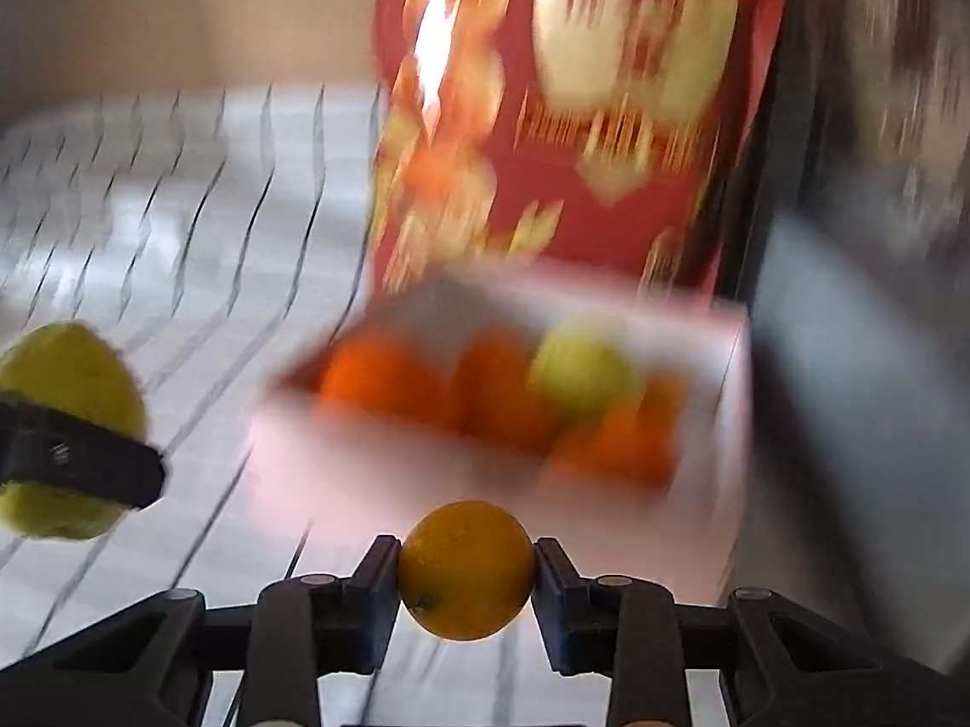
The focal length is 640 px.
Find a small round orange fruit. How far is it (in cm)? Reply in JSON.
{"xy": [467, 571], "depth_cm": 11.4}
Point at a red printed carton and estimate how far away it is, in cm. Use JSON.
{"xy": [525, 153], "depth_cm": 35.8}
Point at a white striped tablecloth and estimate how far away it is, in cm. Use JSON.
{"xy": [134, 238], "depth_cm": 46.3}
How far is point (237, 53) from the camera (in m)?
0.451
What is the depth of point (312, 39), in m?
0.440
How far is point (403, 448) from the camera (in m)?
0.224
